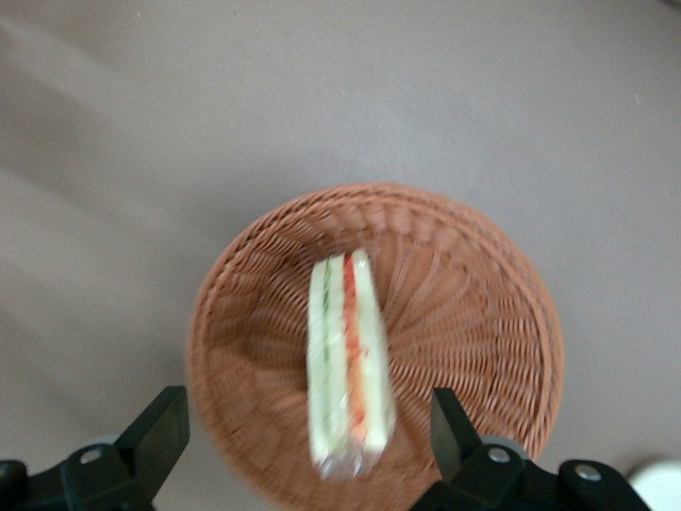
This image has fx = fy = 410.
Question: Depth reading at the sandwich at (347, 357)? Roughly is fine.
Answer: 11 inches

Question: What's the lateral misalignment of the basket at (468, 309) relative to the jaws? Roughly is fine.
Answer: right 5 inches

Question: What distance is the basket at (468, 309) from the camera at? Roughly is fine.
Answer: 14 inches

